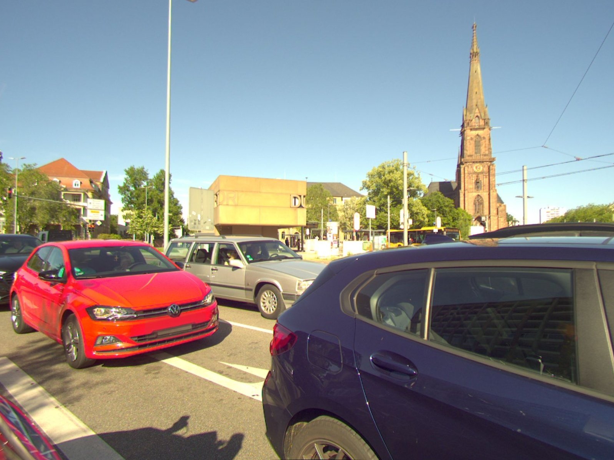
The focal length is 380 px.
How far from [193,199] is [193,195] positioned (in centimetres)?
16

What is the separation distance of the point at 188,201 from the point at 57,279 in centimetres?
1002

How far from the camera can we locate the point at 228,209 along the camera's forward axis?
125 ft

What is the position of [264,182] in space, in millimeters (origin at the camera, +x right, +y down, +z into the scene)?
(-4331, -4762, 39387)

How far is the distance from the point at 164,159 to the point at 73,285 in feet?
41.9

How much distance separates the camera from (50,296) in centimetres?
480

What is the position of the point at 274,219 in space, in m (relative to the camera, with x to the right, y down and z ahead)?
(-3.37, -1.06, 39.63)

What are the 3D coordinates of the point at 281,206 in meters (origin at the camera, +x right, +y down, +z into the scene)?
(-2.66, -2.39, 39.92)

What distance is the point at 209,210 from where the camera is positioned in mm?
15365

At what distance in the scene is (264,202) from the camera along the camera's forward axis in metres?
39.3

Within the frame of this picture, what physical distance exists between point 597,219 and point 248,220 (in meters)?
35.9

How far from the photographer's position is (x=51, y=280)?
4.84 meters

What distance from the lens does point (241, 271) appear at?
7.18 m

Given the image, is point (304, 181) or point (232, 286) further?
point (304, 181)

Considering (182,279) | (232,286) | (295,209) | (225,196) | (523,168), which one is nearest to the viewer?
(182,279)

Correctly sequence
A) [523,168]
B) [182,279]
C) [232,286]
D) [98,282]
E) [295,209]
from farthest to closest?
1. [295,209]
2. [523,168]
3. [232,286]
4. [182,279]
5. [98,282]

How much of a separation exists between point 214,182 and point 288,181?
8.02 metres

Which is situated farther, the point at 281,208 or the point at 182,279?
the point at 281,208

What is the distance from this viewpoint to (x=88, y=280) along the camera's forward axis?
4708 millimetres

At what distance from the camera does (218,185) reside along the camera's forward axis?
1511 inches

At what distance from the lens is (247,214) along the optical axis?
127ft

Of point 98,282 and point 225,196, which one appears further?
point 225,196

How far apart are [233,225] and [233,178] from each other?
15.0 ft
